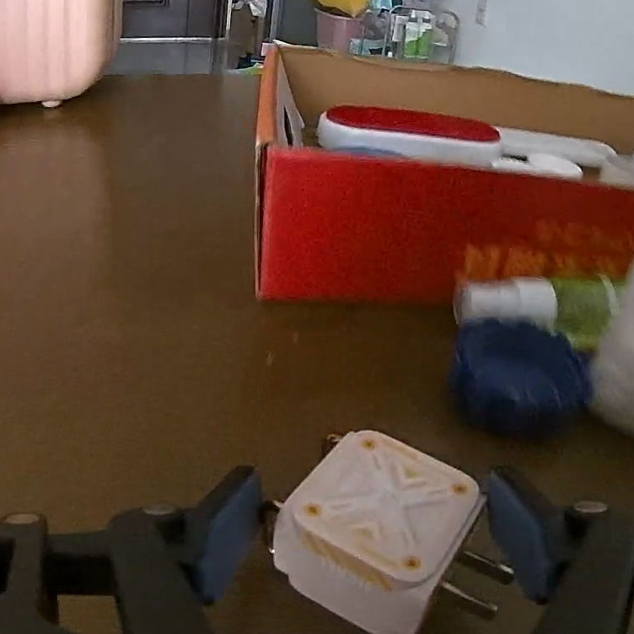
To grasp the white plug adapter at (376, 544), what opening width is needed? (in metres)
0.037 metres
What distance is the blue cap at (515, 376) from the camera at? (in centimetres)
22.3 centimetres
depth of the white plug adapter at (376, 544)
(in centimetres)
12.5 centimetres
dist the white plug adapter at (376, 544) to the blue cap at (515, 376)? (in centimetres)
11.3 centimetres
